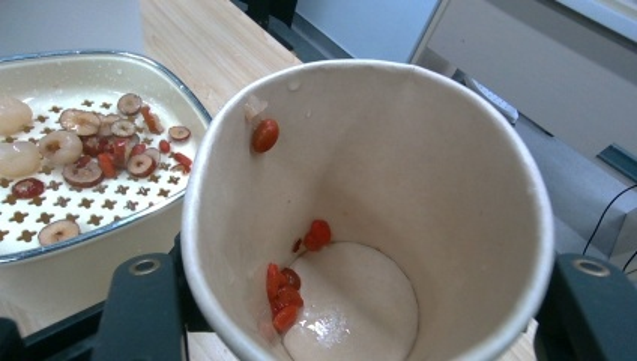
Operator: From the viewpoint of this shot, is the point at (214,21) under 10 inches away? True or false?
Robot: false
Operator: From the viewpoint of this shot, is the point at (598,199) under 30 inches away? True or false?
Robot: false
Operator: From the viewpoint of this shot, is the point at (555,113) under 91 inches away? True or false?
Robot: true
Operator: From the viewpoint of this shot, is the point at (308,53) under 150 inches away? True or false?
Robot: true
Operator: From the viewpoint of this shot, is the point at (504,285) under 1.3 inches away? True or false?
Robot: false
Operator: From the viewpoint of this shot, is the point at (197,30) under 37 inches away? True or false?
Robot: true
